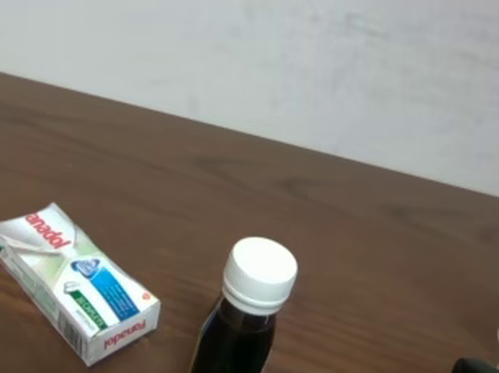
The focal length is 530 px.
the white cap at (262, 264) width, estimated: 28mm
the smooth white Panadol packet at (98, 306) span across: 48mm
the white cap at (262, 264) vs the smooth white Panadol packet at (98, 306) farther: the smooth white Panadol packet
Distance (the white cap at (262, 264), the smooth white Panadol packet at (98, 306)): 112mm
